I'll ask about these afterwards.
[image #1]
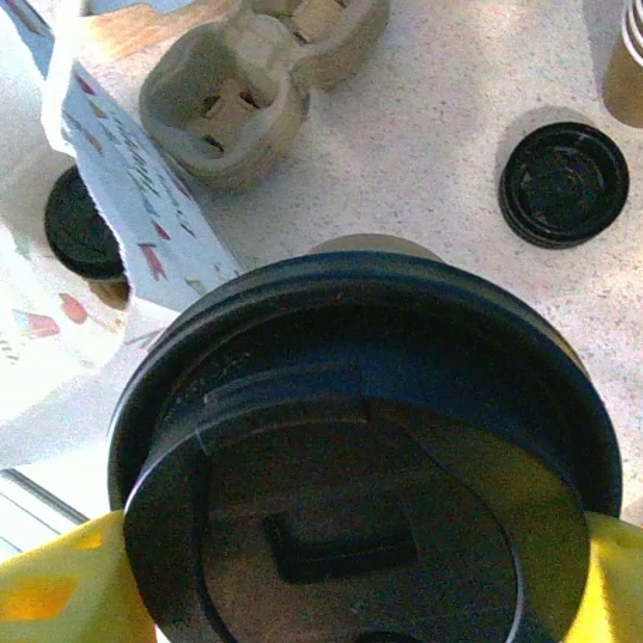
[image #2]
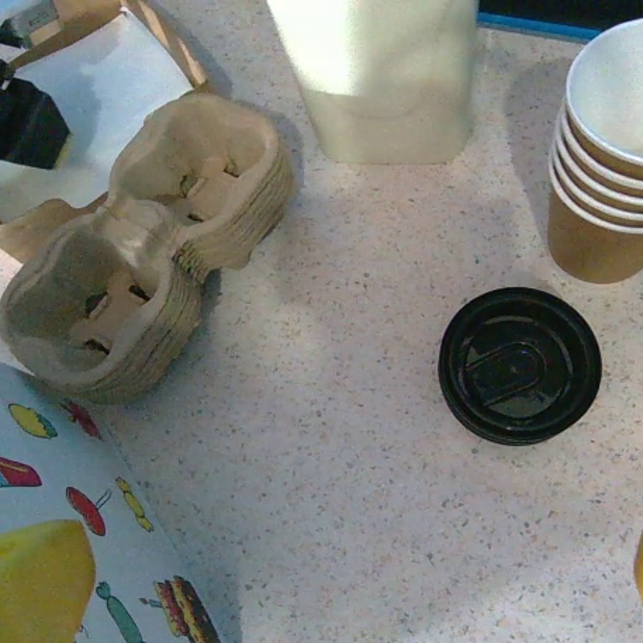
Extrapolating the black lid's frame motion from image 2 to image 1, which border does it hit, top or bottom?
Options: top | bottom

top

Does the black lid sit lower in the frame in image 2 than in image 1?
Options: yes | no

yes

